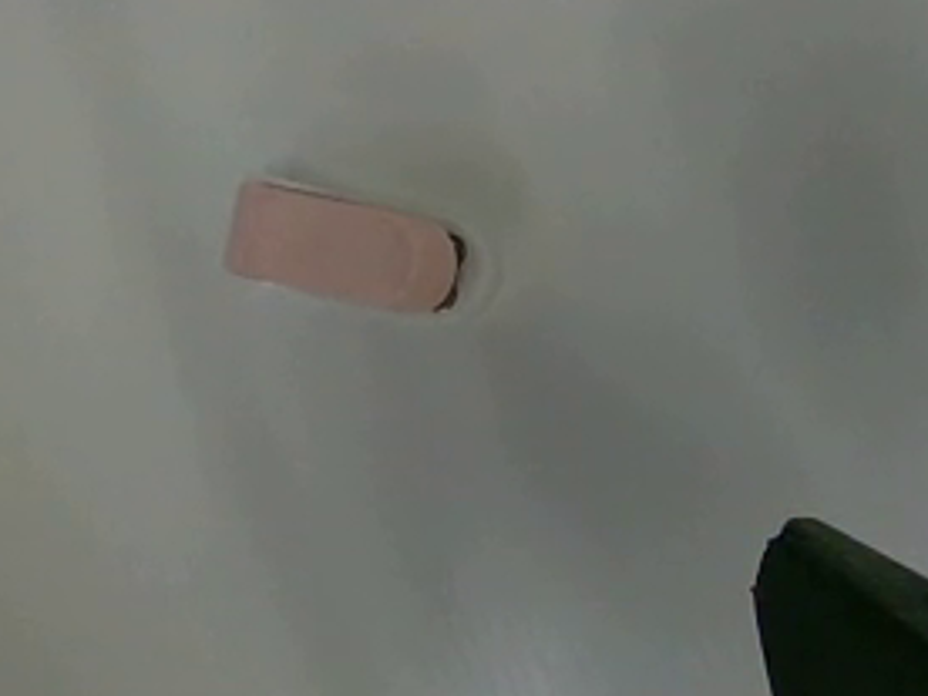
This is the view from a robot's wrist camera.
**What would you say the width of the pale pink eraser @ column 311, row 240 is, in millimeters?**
about 21 mm

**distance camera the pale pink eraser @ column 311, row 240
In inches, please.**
about 12.2 in

